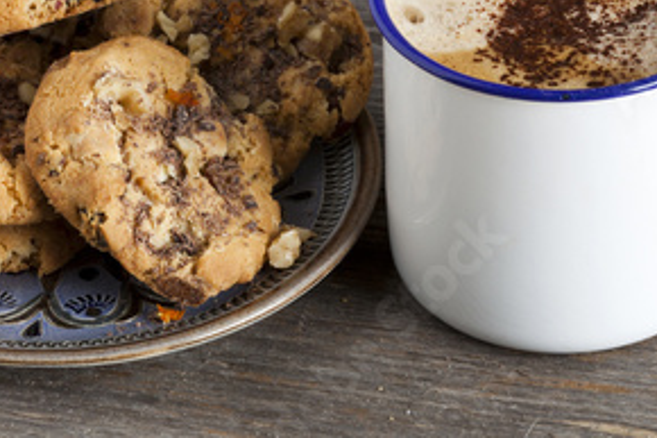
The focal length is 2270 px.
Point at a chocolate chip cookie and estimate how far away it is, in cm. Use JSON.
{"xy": [155, 166], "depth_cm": 49.7}
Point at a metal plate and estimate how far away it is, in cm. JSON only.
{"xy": [23, 300], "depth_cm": 50.7}
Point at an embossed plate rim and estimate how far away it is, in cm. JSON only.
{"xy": [41, 357], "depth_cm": 48.3}
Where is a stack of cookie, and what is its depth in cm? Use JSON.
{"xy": [98, 110], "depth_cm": 49.8}
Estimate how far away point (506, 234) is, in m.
0.481
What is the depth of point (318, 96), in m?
0.532
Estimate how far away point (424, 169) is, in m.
0.486
